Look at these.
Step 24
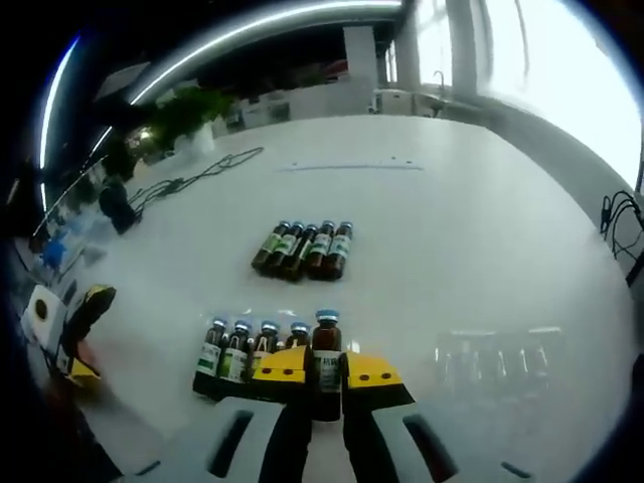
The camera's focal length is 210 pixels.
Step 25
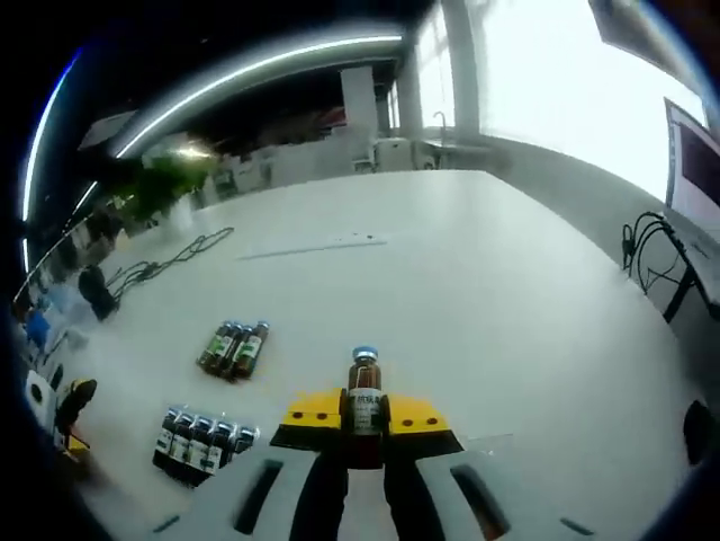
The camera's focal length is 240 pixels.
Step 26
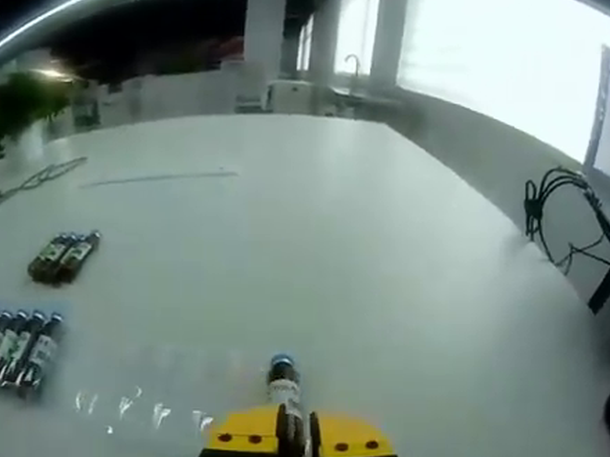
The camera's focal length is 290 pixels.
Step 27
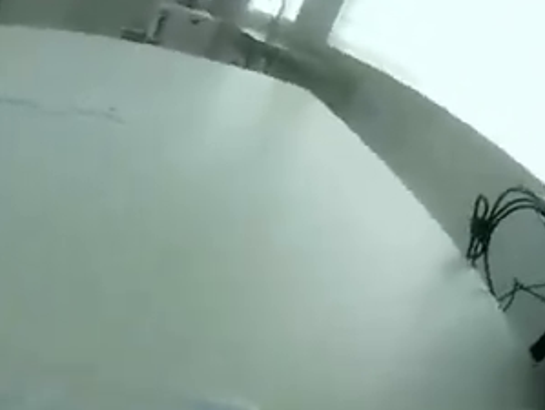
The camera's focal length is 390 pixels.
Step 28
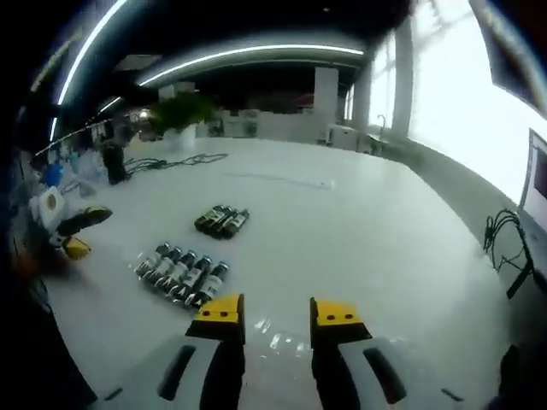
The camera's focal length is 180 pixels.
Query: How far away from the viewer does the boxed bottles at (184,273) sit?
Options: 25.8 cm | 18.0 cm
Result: 18.0 cm
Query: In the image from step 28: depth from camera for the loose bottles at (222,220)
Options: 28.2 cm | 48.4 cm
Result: 28.2 cm
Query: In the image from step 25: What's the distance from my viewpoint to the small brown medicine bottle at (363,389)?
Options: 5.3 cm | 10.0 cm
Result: 10.0 cm
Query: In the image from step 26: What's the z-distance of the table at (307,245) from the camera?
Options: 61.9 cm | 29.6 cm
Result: 29.6 cm
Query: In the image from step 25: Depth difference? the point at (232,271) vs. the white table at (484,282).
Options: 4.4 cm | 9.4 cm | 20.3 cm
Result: 9.4 cm
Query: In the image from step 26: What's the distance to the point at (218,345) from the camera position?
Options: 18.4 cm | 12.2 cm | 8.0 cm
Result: 18.4 cm
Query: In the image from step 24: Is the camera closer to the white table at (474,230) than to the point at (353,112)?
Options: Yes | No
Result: Yes
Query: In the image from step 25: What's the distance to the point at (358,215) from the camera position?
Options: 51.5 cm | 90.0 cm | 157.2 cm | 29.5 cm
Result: 51.5 cm
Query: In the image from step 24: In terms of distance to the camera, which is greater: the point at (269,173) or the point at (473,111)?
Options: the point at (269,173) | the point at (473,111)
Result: the point at (473,111)
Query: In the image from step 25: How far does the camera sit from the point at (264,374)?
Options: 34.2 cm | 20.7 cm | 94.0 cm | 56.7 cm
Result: 20.7 cm
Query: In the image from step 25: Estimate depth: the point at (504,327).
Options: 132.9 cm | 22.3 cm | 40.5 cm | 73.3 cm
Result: 22.3 cm
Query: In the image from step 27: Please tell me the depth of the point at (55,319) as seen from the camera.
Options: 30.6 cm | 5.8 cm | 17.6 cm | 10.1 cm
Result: 17.6 cm
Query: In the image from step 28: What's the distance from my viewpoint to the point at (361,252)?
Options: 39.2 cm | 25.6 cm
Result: 25.6 cm
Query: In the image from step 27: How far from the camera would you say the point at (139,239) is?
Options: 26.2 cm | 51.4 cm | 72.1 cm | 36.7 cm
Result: 26.2 cm
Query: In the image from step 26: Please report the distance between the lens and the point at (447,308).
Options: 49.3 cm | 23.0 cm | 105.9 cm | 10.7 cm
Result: 23.0 cm
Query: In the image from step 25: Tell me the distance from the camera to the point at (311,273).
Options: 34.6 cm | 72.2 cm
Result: 34.6 cm
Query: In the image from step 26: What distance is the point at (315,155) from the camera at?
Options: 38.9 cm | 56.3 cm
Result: 56.3 cm
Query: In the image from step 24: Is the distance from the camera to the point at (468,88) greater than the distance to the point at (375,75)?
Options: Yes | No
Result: No
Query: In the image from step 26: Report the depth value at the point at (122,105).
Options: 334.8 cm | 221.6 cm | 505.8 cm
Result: 334.8 cm
